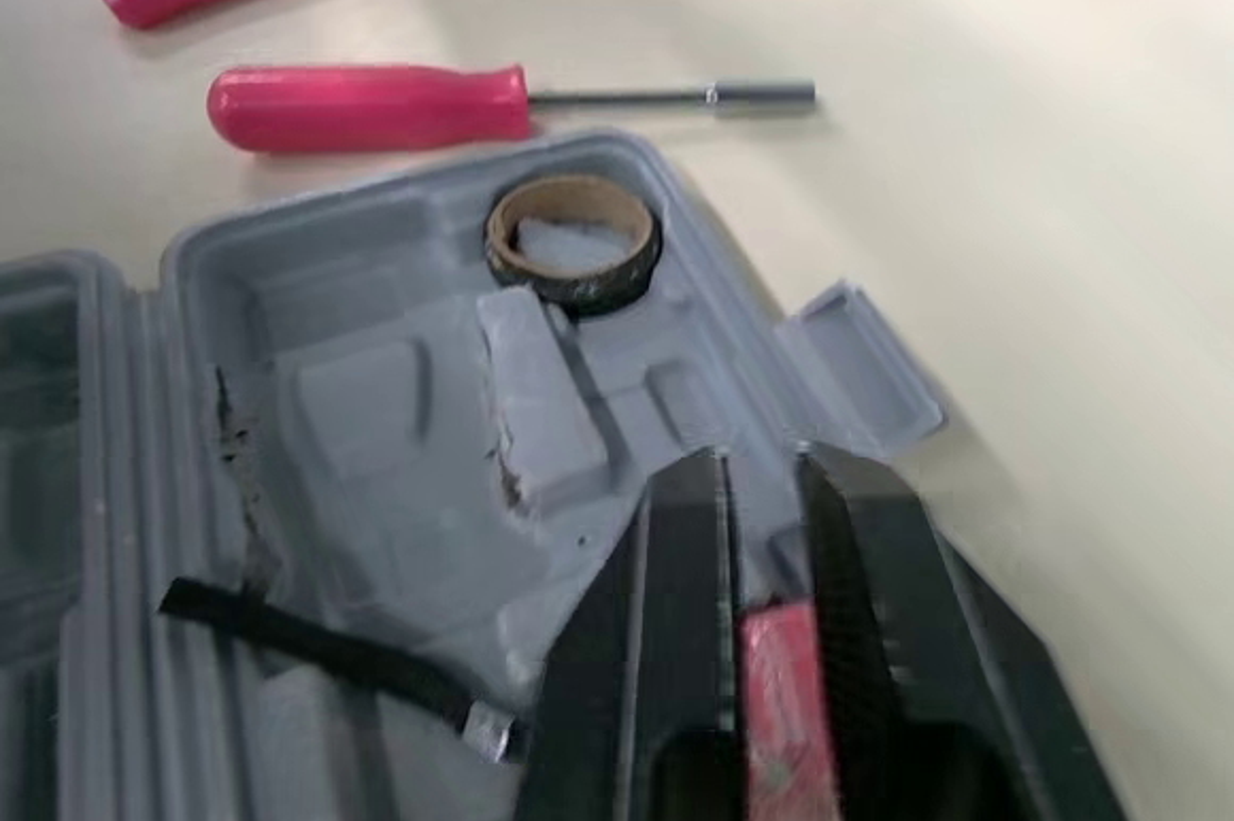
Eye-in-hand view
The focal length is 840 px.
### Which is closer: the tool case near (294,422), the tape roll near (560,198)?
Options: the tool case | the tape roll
the tool case

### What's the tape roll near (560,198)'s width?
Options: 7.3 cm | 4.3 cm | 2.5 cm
4.3 cm

